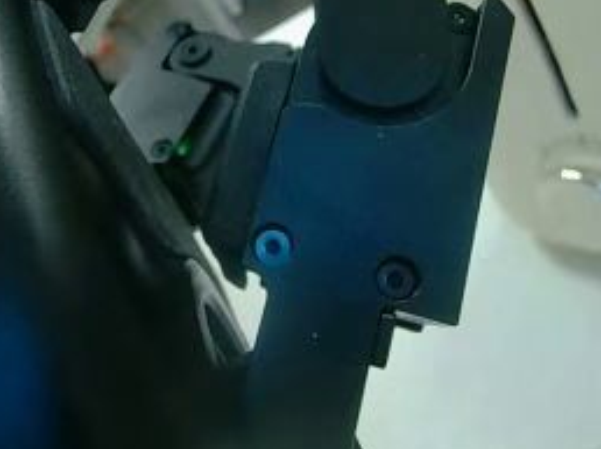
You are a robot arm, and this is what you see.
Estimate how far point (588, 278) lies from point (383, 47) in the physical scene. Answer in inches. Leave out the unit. 8
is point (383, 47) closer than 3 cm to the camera No.
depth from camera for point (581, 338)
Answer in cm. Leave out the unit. 22
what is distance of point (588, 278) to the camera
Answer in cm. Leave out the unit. 23
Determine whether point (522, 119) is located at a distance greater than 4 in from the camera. Yes.
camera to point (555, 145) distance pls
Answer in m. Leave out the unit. 0.19
